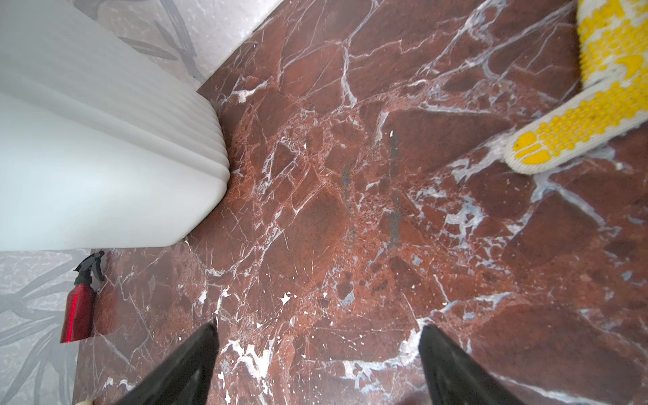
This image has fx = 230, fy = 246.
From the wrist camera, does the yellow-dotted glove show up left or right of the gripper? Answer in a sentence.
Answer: For alignment with the yellow-dotted glove, the direction of travel is right.
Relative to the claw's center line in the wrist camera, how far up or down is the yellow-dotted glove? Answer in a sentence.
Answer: The up/down move of the end effector in its own frame that lines it up with the yellow-dotted glove is 2.4 inches up.
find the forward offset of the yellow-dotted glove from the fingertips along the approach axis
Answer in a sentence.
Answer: Measured along the approach axis, the fingertips are short of the yellow-dotted glove by 3.3 inches.
